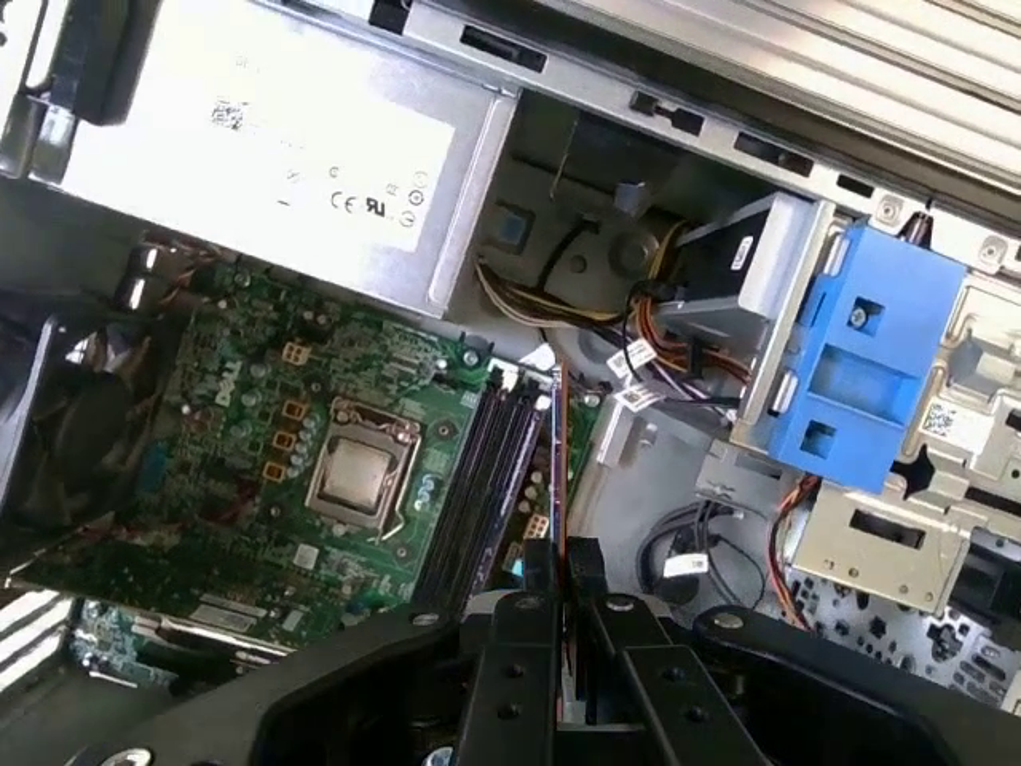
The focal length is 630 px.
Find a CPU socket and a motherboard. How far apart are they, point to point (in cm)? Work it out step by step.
CPU socket: at (370, 446), depth: about 35.1 cm
Motherboard: at (299, 469), depth: about 35.2 cm
Difference across the image: about 4.3 cm
Depth difference = 35.2 - 35.1 = 0.1 cm
Total distance = sqrt(difference across the image^2 + depth difference^2) = sqrt(4.3^2 + 0.1^2) = 4.3 cm
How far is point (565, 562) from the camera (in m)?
0.152
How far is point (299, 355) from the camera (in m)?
0.339
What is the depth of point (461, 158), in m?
0.205
